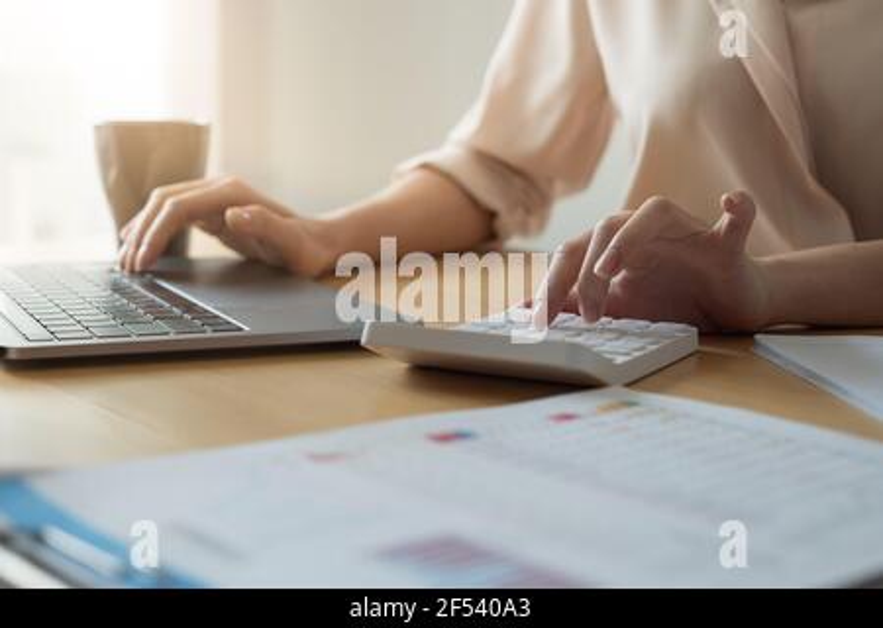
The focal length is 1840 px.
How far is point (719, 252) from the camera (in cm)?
118.2
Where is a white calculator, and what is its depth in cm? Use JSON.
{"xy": [538, 348], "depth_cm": 103.9}
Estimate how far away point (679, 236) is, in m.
1.172
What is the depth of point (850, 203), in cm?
147.0
